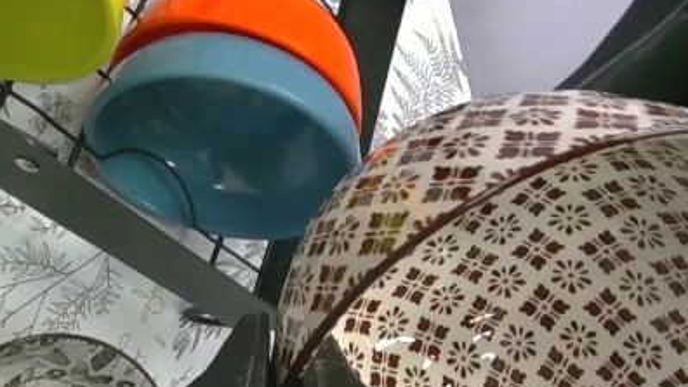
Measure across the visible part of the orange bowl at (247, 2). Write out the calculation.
True span ~ 8.4 cm
Edge pixels: (149, 8), (354, 60)
Span in pixels = sqrt((354 - 149)**2 + (60 - 8)**2) = 211 px
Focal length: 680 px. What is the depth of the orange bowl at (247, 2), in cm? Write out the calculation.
Distance from the camera = focal length * true span / span in pixels = 680 * 8.4 / 211 = 27.1 cm
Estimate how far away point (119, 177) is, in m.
0.310
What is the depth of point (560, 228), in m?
0.170
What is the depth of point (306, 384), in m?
0.107
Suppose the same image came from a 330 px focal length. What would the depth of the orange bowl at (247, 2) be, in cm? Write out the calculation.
Distance from the camera = focal length * true span / span in pixels = 330 * 8.4 / 211 = 13.1 cm
